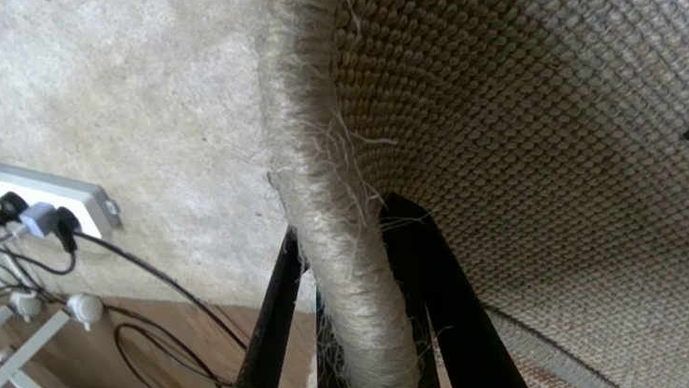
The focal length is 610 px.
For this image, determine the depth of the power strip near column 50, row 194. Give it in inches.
It's roughly 27.0 inches from the lens.
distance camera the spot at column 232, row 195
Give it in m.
Around 0.564 metres.
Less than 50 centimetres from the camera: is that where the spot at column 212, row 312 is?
no
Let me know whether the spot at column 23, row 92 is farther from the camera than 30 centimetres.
yes
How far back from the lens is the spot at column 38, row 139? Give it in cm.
Looks like 68.2 centimetres.
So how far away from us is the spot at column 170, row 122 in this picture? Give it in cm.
Close to 54.3 centimetres.
